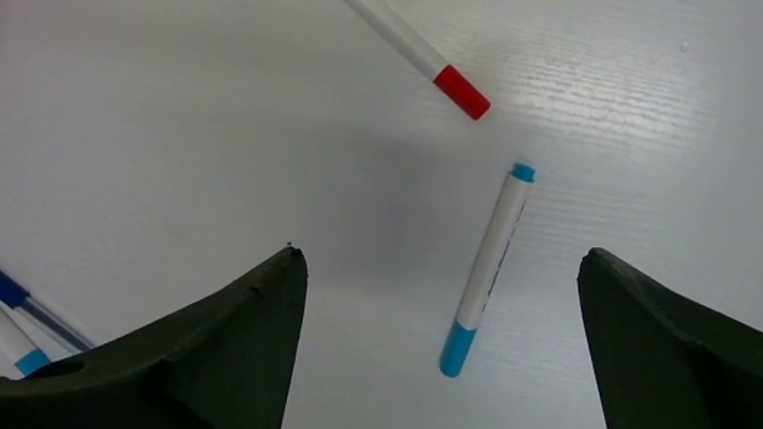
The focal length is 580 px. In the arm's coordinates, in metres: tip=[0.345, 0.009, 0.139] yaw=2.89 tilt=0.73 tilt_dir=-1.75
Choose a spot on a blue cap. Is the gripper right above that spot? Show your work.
Blue cap: at (460, 339)
Where the gripper would land: (465, 179)
Error right in the image: about -0.002 m
Error up in the image: about -0.087 m
Image right, in the arm's axes = (cos(yaw), sin(yaw)) = (cos(2.89), sin(2.89)) = (-0.969, 0.249)
Image up, in the arm's axes = (-sin(yaw), cos(yaw)) = (-0.249, -0.969)
Move = error right * image right + error up * image up = -0.002 * (-0.969, 0.249) + (-0.087) * (-0.249, -0.969) = (0.024, 0.084) m
Target = tip + move = (0.345, 0.009) + (0.024, 0.084) = (0.369, 0.093) m
Length of the move = sqrt(0.024^2 + 0.084^2) = 0.087 m
Lined up (within 0.02 m)? 0.087 >= 0.02, so no
